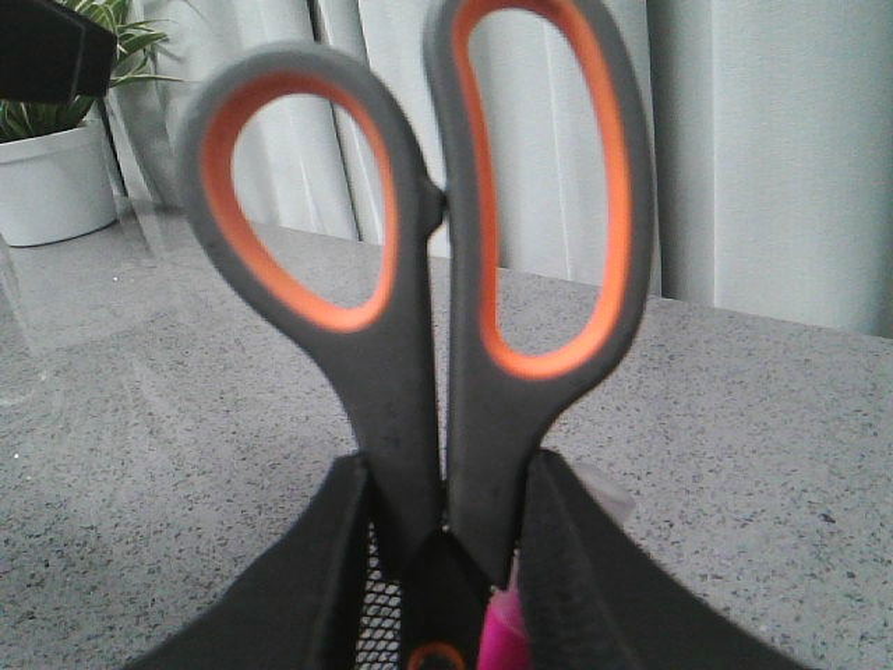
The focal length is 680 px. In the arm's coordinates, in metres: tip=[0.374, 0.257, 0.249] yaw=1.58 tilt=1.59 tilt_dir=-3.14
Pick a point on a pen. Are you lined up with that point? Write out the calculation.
Pen: at (505, 635)
Where the gripper would land if it went straight down: (455, 506)
Gap right in the image ~ 0.005 m
Gap up in the image ~ 0.004 m
Image right, in the arm's axes = (cos(yaw), sin(yaw)) = (cos(1.58), sin(1.58)) = (-0.009, 1.000)
Image up, in the arm's axes = (-sin(yaw), cos(yaw)) = (-1.000, -0.009)
Move = gap right * image right + gap up * image up = 0.005 * (-0.009, 1.000) + 0.004 * (-1.000, -0.009) = (-0.004, 0.005) m
New position = tip + move = (0.374, 0.257) + (-0.004, 0.005) = (0.370, 0.262) m
Distance to move = sqrt((-0.004)**2 + 0.005**2) = 0.006 m
Lined up (within 0.02 m)? 0.006 < 0.02, so yes
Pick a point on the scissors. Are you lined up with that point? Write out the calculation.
Scissors: at (420, 392)
Where the gripper would land if it went straight down: (455, 506)
Gap right in the image ~ -0.001 m
Gap up in the image ~ -0.009 m (measured in the arm's xy plane; from this camera angle, the point appears above the landing spot)
Image right, in the arm's axes = (cos(yaw), sin(yaw)) = (cos(1.58), sin(1.58)) = (-0.009, 1.000)
Image up, in the arm's axes = (-sin(yaw), cos(yaw)) = (-1.000, -0.009)
Move = gap right * image right + gap up * image up = -0.001 * (-0.009, 1.000) + (-0.009) * (-1.000, -0.009) = (0.009, -0.001) m
New position = tip + move = (0.374, 0.257) + (0.009, -0.001) = (0.383, 0.256) m
Distance to move = sqrt(0.009**2 + (-0.001)**2) = 0.009 m
Lined up (within 0.02 m)? 0.009 < 0.02, so yes
